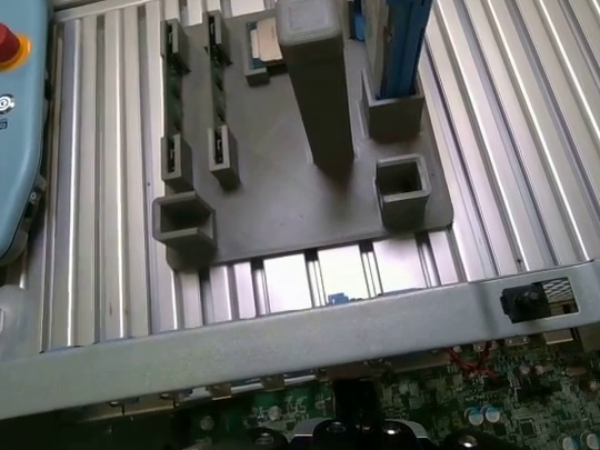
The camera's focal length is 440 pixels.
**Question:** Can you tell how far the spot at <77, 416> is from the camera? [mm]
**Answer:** 168 mm

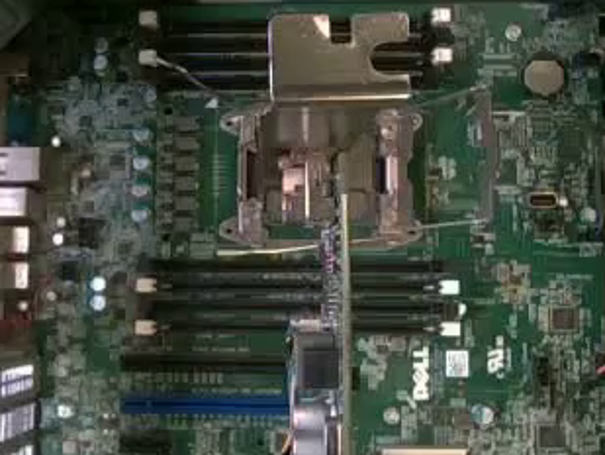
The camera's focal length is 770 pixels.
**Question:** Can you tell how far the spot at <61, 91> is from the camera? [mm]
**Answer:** 401 mm

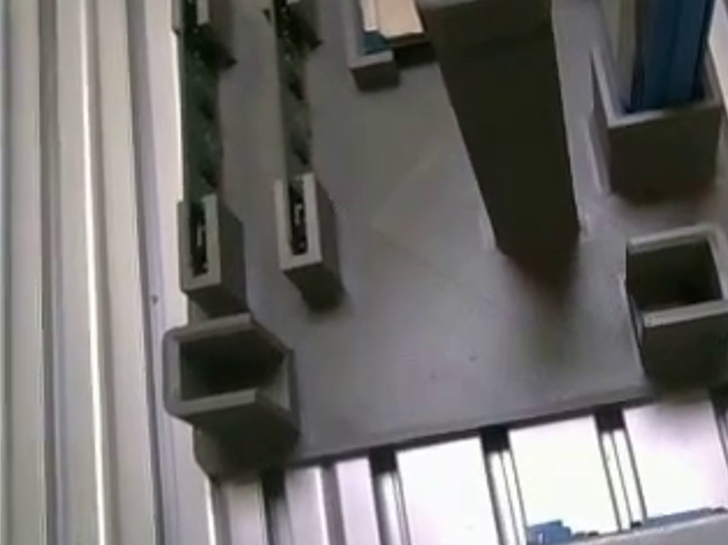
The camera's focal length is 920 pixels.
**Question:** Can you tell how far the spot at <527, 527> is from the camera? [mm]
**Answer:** 290 mm

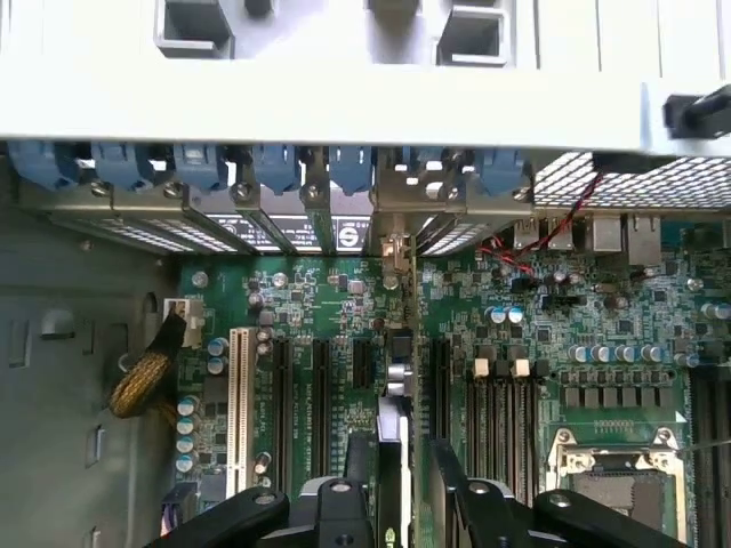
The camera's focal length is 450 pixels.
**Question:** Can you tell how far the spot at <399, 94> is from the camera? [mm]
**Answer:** 89 mm

